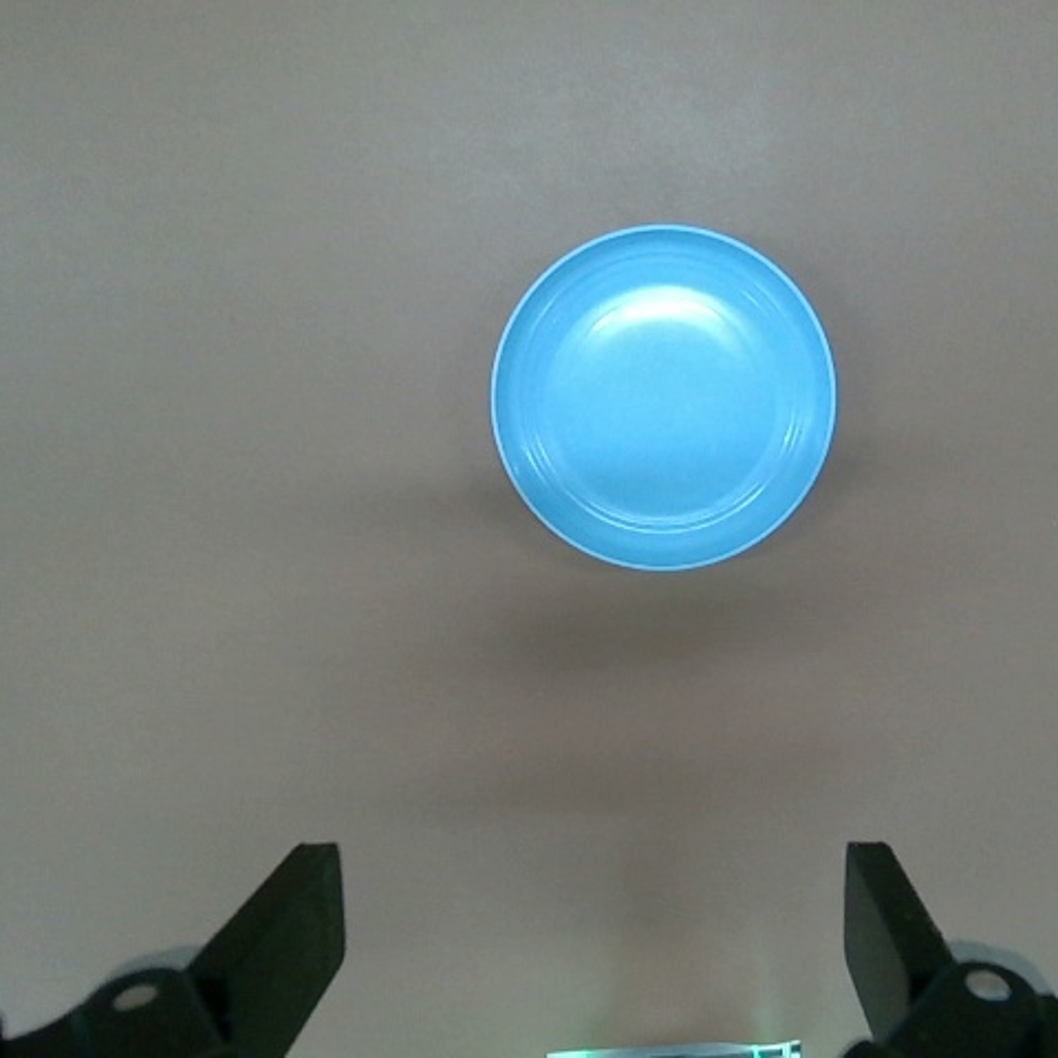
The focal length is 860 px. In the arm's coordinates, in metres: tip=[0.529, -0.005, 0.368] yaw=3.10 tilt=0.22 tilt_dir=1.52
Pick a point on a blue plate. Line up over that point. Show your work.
Blue plate: at (666, 373)
Going straight down, the gripper lands at: (632, 457)
Gap right in the image: about 0.021 m
Gap up in the image: about 0.049 m
Image right, in the arm's axes = (cos(yaw), sin(yaw)) = (cos(3.10), sin(3.10)) = (-0.999, 0.042)
Image up, in the arm's axes = (-sin(yaw), cos(yaw)) = (-0.042, -0.999)
Move = gap right * image right + gap up * image up = 0.021 * (-0.999, 0.042) + 0.049 * (-0.042, -0.999) = (-0.023, -0.048) m
New position = tip + move = (0.529, -0.005) + (-0.023, -0.048) = (0.506, -0.053) m
Distance to move = sqrt((-0.023)^2 + (-0.048)^2) = 0.053 m
Lined up before the move (within 0.02 m)? 0.053 >= 0.02, so no
